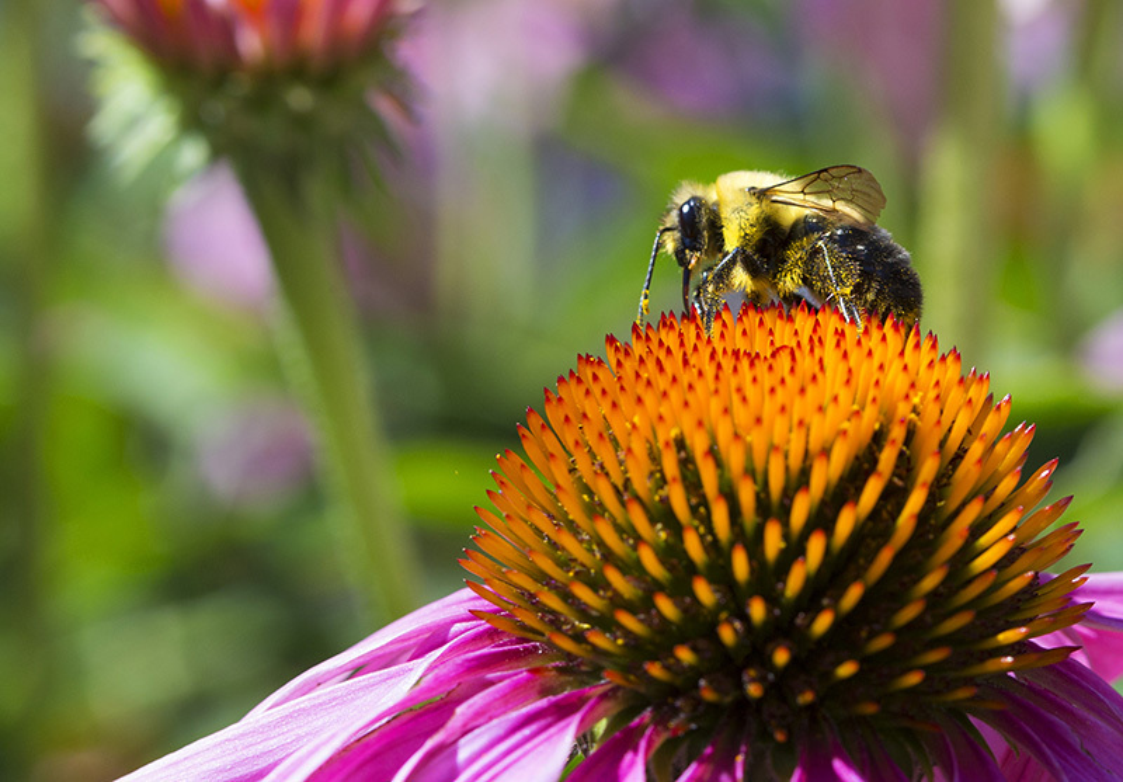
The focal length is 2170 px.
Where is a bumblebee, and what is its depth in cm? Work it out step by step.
Location: (788, 244)
Edge pixels: (656, 233), (911, 261)
Size in pixels = sqrt((911 - 656)^2 + (261 - 233)^2) = 257 px
Actual size ≈ 1.5 cm
Depth = focal length * actual size / size in pixels = 2170 * 1.5 / 257 = 12.7 cm
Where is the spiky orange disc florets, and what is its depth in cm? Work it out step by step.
Location: (776, 522)
Edge pixels: (482, 510), (1071, 544)
Size in pixels = sqrt((1071 - 482)^2 + (544 - 510)^2) = 590 px
Actual size ≈ 3.0 cm
Depth = focal length * actual size / size in pixels = 2170 * 3.0 / 590 = 11.0 cm
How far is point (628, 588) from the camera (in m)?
0.108
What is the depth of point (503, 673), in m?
0.110
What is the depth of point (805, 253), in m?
0.130
